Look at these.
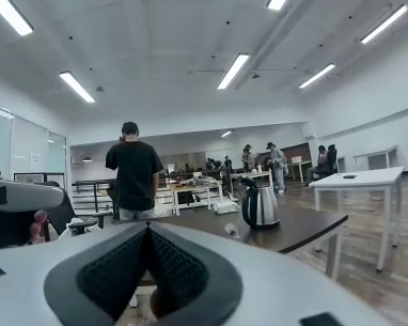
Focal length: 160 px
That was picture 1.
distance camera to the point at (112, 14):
1.74 metres
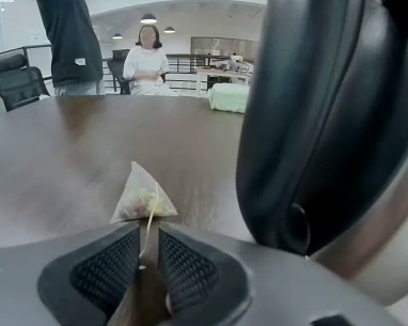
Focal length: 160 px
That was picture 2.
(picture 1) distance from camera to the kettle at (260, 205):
0.83 metres
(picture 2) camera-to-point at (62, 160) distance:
0.18 metres
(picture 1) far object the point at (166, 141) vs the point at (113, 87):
The point at (166, 141)
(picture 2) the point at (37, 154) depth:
0.17 metres
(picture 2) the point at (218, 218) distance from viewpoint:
0.16 metres
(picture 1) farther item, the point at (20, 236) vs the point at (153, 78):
The point at (153, 78)
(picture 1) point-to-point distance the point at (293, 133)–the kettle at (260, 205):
6.34 metres
